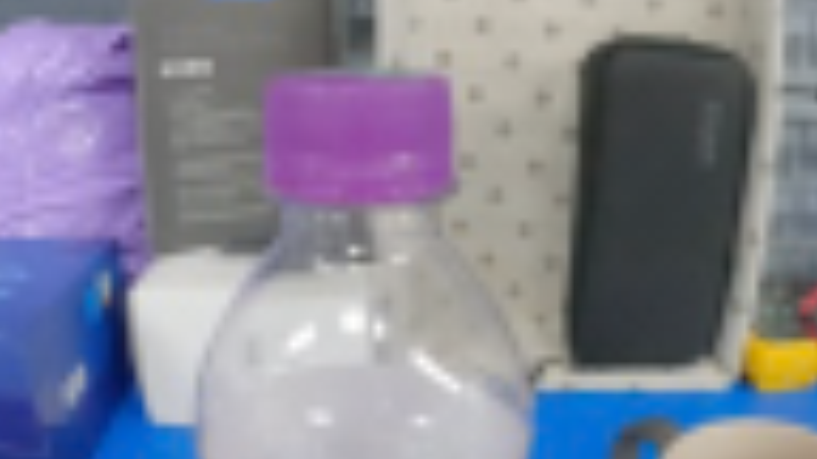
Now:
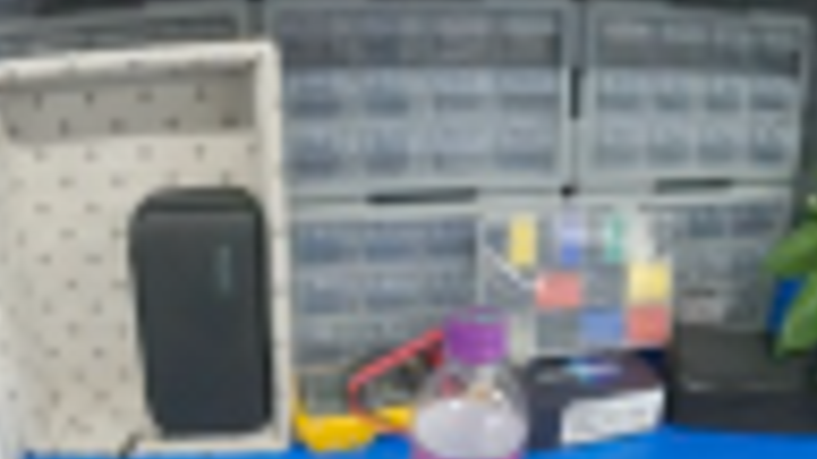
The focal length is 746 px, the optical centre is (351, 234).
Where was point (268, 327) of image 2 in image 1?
[741, 218]
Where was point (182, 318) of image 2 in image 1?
[647, 196]
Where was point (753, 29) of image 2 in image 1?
out of view
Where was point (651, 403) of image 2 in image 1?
out of view
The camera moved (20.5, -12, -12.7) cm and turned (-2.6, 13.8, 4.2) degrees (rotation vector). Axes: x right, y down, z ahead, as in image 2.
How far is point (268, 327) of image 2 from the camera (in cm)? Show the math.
Match in image 1: (741, 218)
Lens distortion: too large to triangulate
Depth: about 60.7 cm
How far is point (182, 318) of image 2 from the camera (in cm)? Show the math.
Match in image 1: (647, 196)
Lens distortion: too large to triangulate
Depth: about 58.5 cm
